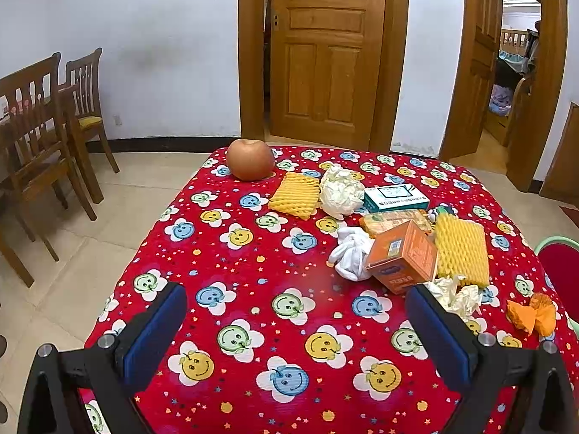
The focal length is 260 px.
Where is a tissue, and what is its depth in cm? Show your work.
Position in the image: (342, 194)
Opposite edges: (323, 176), (354, 210)
Size in the image = sqrt((354 - 323)**2 + (210 - 176)**2) = 46 px
True size ~ 6.1 cm
Distance from the camera = focal length * true size / size in the image = 260 * 6.1 / 46 = 34.5 cm
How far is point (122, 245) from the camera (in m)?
1.04
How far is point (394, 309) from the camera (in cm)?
22.2
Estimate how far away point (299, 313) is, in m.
0.22
